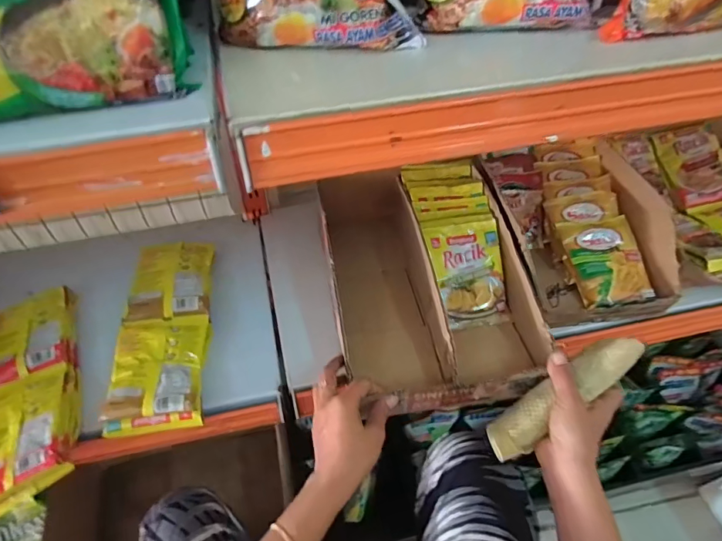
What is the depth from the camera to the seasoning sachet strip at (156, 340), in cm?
56.4
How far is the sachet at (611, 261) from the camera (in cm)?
60.7
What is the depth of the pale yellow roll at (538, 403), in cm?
48.7
